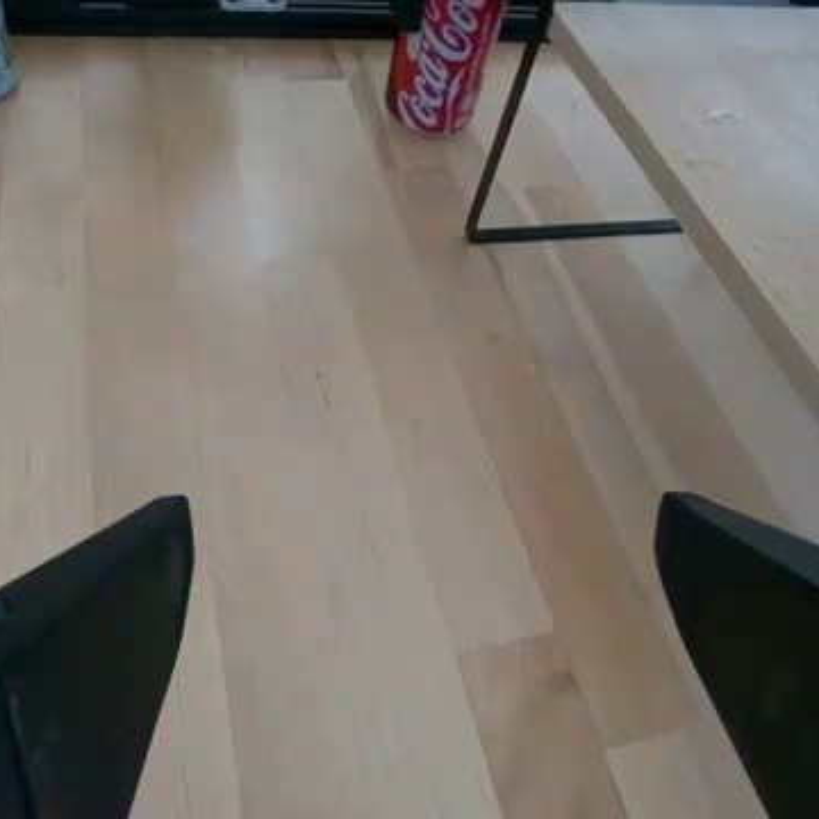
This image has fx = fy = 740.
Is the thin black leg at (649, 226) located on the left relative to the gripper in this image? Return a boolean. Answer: False
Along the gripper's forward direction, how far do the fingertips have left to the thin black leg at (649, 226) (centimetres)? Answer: 40.3 centimeters
